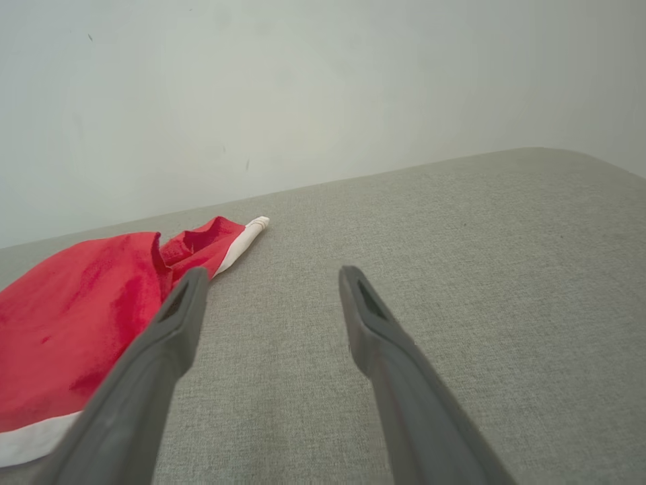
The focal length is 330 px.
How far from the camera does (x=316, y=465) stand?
153 millimetres

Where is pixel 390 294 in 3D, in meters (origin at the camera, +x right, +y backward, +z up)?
(0.046, -0.232, -0.035)

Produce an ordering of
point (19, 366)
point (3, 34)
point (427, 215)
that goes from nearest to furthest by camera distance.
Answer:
point (19, 366)
point (427, 215)
point (3, 34)

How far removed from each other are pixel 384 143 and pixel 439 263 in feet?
1.187

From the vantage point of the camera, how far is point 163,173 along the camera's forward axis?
1.816ft

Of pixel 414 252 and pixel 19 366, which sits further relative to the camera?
pixel 414 252

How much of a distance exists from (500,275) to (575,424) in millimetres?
101

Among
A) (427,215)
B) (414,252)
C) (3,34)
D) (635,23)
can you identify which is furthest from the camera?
(635,23)

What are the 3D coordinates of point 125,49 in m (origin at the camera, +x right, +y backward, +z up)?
(-0.292, -0.452, 0.288)

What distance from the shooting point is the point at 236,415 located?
0.571 ft

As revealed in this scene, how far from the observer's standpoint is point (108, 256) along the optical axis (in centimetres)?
22.1

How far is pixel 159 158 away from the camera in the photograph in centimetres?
53.9

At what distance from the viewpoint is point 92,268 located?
0.216 metres

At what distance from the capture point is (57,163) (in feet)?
1.715

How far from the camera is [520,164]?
15.93 inches

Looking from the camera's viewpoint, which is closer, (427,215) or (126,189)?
(427,215)

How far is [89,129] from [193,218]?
0.980ft

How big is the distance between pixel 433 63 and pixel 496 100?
121 millimetres

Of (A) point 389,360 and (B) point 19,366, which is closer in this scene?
(A) point 389,360

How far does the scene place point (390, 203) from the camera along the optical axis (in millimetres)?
346

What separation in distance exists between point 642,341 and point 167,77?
58.7 cm

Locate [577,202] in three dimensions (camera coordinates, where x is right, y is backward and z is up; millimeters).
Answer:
(222, -310, 35)

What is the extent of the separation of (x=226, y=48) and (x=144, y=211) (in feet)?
1.054
